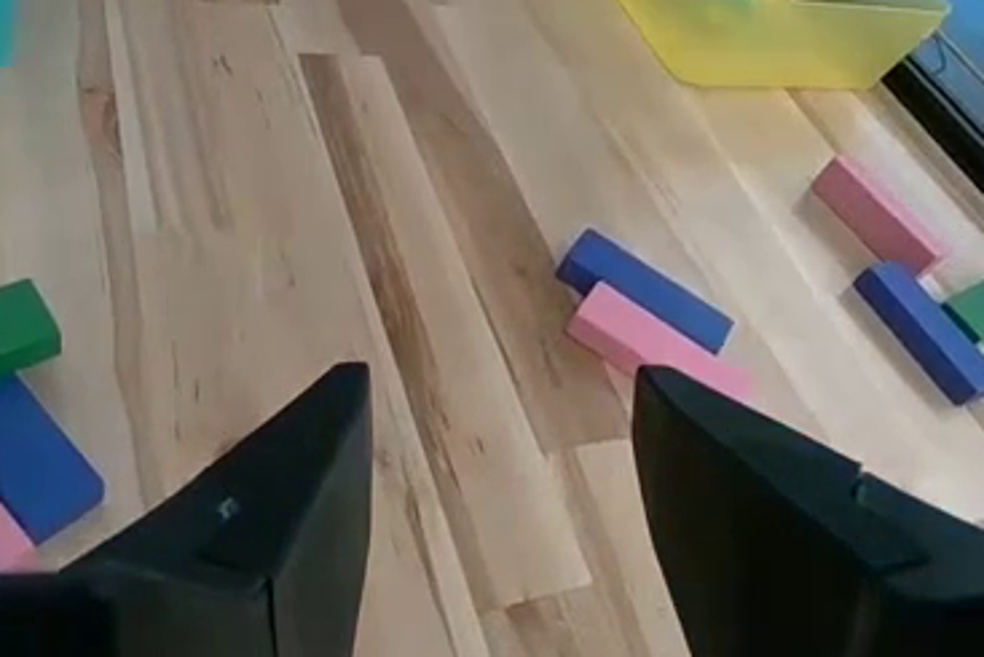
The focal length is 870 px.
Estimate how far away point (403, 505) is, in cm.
29.0
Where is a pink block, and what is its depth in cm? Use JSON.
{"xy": [620, 331], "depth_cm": 35.1}
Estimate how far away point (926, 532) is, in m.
0.065
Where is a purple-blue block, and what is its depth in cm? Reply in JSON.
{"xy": [937, 341], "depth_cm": 40.6}
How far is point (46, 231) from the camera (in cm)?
32.2
